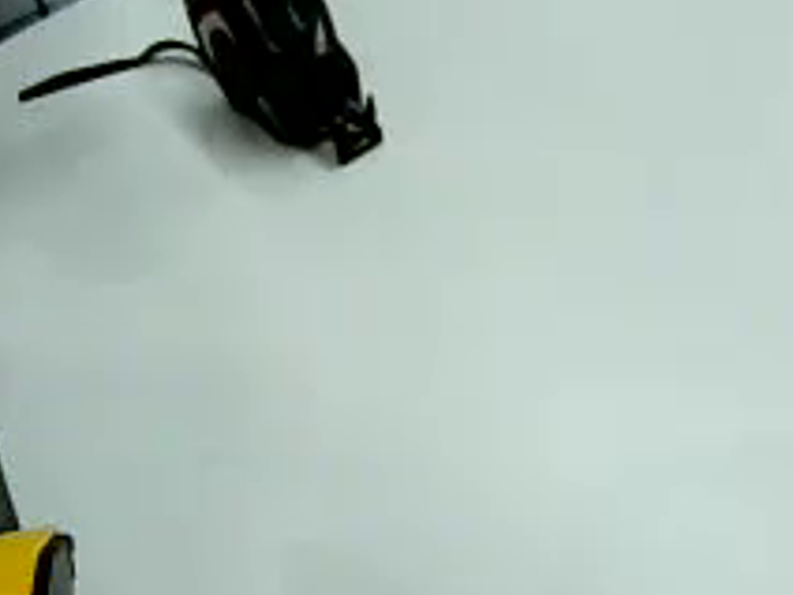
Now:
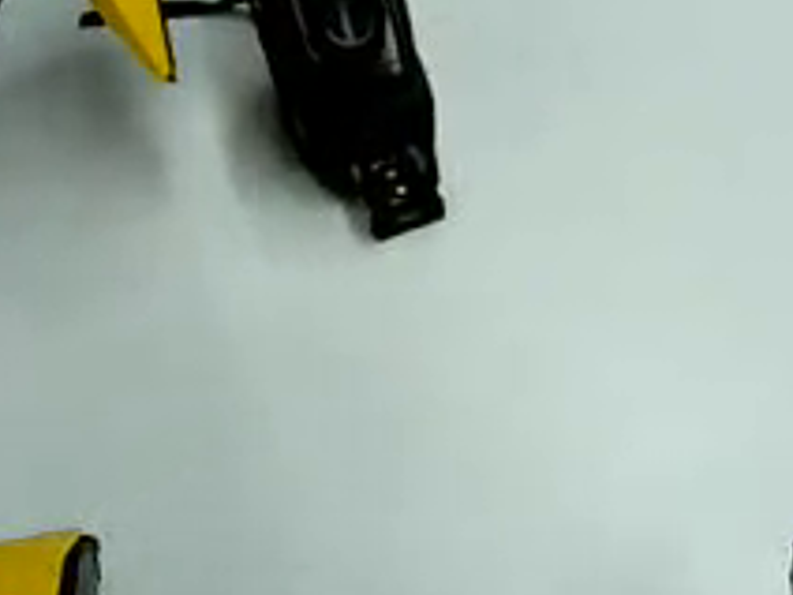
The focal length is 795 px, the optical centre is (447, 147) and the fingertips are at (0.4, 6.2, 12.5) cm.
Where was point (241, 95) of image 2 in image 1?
[197, 110]
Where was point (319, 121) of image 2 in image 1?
[281, 97]
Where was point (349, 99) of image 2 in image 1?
[304, 74]
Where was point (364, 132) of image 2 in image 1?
[320, 97]
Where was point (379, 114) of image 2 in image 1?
[326, 80]
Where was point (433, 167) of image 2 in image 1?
[367, 107]
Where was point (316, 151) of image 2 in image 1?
[282, 122]
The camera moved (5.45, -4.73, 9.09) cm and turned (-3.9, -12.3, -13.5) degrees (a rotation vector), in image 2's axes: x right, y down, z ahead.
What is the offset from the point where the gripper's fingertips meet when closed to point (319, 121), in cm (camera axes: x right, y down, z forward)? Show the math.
Same point in image 1: (281, 97)
Lens distortion: small
Without the rotation = (281, 97) rotated by (3.9, 12.3, 13.5) degrees = (474, 27)
Disparity in x = 474 − 319 = 155 px
Pixels from centre = 474 − 447 = 27 px
Depth = (focal length × move right − pixels from centre × move ahead) ÷ disparity = (795 × 5.45 − 27 × 9.09) ÷ 155 = (4332.75 − 245.43) ÷ 155 = 4087.32 ÷ 155 = 26.4 cm
Right of the camera = (x − centre x) × depth ÷ focal length = (319 − 447) × 26.4 ÷ 795 = -4.3 cm
Down from the camera = (y − centre y) × depth ÷ focal length = (121 − 147) × 26.4 ÷ 795 = -0.9 cm
From the fingertips = (right, down, depth) − fingertips = (-4.3, -0.9, 26.4) − (0.4, 6.2, 12.5) = (-4.7, -7.1, 13.9) cm
Between the fingers? no
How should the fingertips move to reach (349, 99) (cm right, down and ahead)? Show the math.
Same point in image 1: (304, 74)
Lens distortion: small
Without the rotation = (304, 74) rotated by (3.9, 12.3, 13.5) degrees = (501, 9)
Disparity in x = 501 − 349 = 152 px
Pixels from centre = 501 − 447 = 54 px
Depth = (focal length × move right − pixels from centre × move ahead) ÷ disparity = (795 × 5.45 − 54 × 9.09) ÷ 152 = (4332.75 − 490.86) ÷ 152 = 3841.89 ÷ 152 = 25.3 cm
Right of the camera = (x − centre x) × depth ÷ focal length = (349 − 447) × 25.3 ÷ 795 = -3.1 cm
Down from the camera = (y − centre y) × depth ÷ focal length = (99 − 147) × 25.3 ÷ 795 = -1.5 cm
From the fingertips = (right, down, depth) − fingertips = (-3.1, -1.5, 25.3) − (0.4, 6.2, 12.5) = (-3.5, -7.7, 12.8) cm
Between the fingers? no
